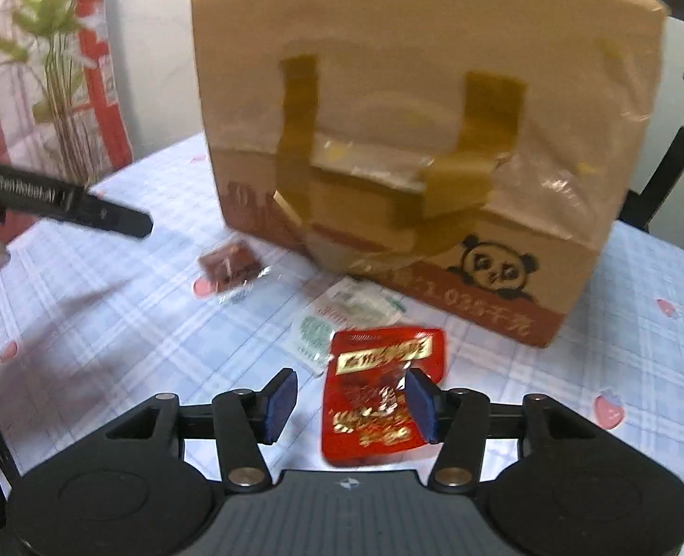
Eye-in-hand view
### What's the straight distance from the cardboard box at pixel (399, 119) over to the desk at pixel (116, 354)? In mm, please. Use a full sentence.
A string stretched from the cardboard box at pixel (399, 119) to the desk at pixel (116, 354) would measure 236 mm.

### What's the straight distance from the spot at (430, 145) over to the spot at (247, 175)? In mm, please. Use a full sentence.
A string stretched from the spot at (430, 145) to the spot at (247, 175) would measure 150 mm.

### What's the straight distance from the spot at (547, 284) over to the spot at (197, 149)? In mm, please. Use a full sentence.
A string stretched from the spot at (547, 284) to the spot at (197, 149) would measure 535 mm.

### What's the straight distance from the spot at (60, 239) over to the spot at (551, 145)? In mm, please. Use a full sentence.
A string stretched from the spot at (60, 239) to the spot at (551, 145) would measure 492 mm.

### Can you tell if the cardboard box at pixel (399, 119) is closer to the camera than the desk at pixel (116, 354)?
Yes.

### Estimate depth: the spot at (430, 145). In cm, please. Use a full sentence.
Measured from the camera, the spot at (430, 145) is 16.8 cm away.

